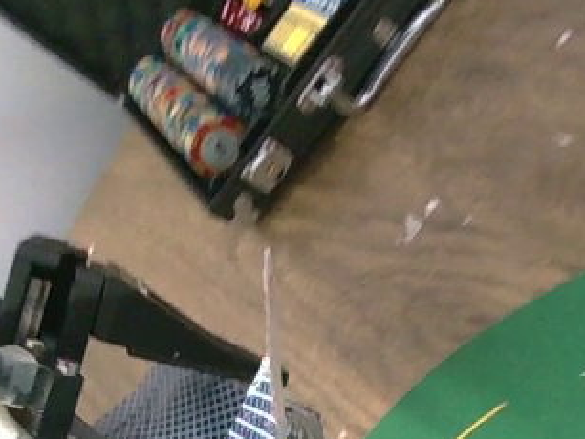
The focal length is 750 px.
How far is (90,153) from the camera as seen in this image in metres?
0.722

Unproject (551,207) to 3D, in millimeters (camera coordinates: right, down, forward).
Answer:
(121, -5, 350)

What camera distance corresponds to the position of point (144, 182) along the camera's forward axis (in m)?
0.607

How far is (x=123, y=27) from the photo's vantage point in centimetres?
61.0

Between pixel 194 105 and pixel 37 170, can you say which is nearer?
pixel 194 105

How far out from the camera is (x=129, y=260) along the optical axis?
575mm

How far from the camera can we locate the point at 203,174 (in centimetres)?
49.6

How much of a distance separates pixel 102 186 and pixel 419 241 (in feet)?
1.146

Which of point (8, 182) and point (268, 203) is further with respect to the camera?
point (8, 182)

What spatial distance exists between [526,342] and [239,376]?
0.467ft

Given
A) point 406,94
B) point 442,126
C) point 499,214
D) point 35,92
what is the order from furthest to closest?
1. point 35,92
2. point 406,94
3. point 442,126
4. point 499,214

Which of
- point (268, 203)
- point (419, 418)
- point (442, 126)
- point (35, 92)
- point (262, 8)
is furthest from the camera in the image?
point (35, 92)

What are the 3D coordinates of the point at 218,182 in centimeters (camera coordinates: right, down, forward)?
(-4.5, -2.2, 45.9)

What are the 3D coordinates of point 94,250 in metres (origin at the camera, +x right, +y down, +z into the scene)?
(-0.163, 0.027, 0.614)

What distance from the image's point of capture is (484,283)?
0.356m

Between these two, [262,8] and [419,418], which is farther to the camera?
[262,8]

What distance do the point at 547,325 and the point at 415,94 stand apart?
6.81 inches

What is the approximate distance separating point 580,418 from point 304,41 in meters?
0.285

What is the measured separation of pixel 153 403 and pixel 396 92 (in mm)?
265

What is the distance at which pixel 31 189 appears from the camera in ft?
2.300

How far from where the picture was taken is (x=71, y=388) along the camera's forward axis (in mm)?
174

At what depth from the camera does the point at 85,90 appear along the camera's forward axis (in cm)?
70.1

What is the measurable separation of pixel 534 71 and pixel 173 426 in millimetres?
265
